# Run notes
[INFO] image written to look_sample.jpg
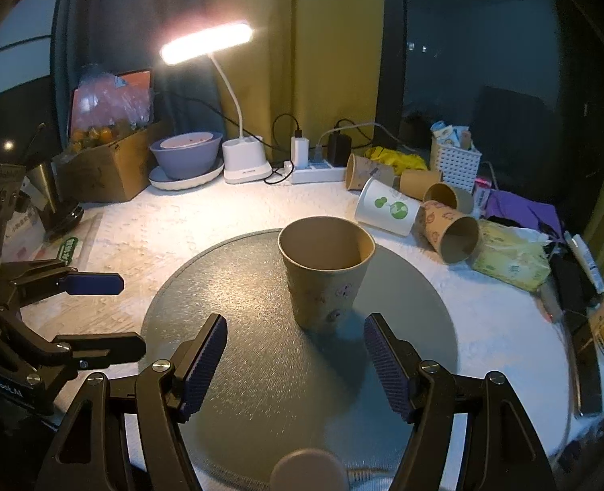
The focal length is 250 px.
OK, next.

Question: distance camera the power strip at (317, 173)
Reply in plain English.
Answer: In camera coordinates, the power strip at (317, 173) has a depth of 483 mm.

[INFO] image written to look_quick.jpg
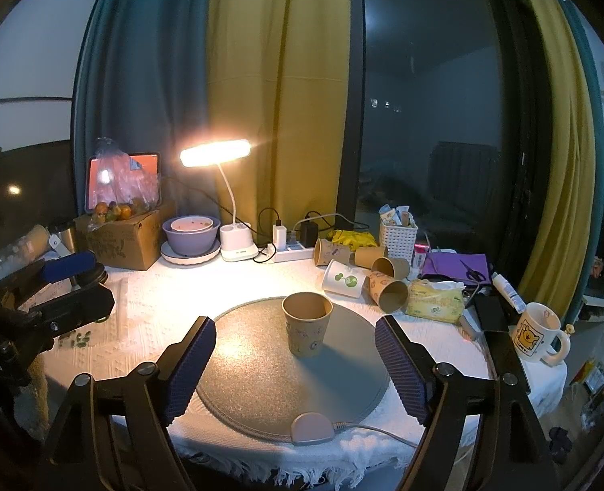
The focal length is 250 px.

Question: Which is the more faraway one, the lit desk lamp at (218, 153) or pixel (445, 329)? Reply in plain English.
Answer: Between the lit desk lamp at (218, 153) and pixel (445, 329), the object deeper in the scene is the lit desk lamp at (218, 153).

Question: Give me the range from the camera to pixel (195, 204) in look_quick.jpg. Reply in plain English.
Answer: Pixel (195, 204) in look_quick.jpg has a depth from the camera of 685 mm.

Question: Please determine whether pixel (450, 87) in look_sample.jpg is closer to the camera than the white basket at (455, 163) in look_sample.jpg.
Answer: No.

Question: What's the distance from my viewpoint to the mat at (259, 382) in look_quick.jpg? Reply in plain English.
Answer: The distance between the lens and the mat at (259, 382) in look_quick.jpg is 301 mm.

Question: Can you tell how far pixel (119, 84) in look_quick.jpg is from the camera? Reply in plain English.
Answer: The distance from the camera to pixel (119, 84) in look_quick.jpg is 475 mm.

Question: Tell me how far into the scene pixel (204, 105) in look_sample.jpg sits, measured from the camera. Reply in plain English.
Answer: The distance from the camera to pixel (204, 105) in look_sample.jpg is 468 mm.

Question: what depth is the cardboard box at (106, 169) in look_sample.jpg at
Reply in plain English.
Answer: The camera sees the cardboard box at (106, 169) in look_sample.jpg at a depth of 361 mm.

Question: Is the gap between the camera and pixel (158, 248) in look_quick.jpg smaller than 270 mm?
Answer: No.

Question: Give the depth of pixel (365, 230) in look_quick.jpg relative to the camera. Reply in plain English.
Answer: Measured from the camera, pixel (365, 230) in look_quick.jpg is 744 mm away.

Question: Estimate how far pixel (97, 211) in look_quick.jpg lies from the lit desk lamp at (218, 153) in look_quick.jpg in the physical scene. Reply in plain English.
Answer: distance from the lit desk lamp at (218, 153) in look_quick.jpg to pixel (97, 211) in look_quick.jpg is roughly 346 mm

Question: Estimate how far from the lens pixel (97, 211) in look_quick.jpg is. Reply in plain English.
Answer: Judging by eye, pixel (97, 211) in look_quick.jpg is 453 mm from the camera.

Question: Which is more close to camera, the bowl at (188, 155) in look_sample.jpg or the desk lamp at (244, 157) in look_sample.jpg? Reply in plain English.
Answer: Of the desk lamp at (244, 157) in look_sample.jpg and the bowl at (188, 155) in look_sample.jpg, the one nearer the lens is the bowl.

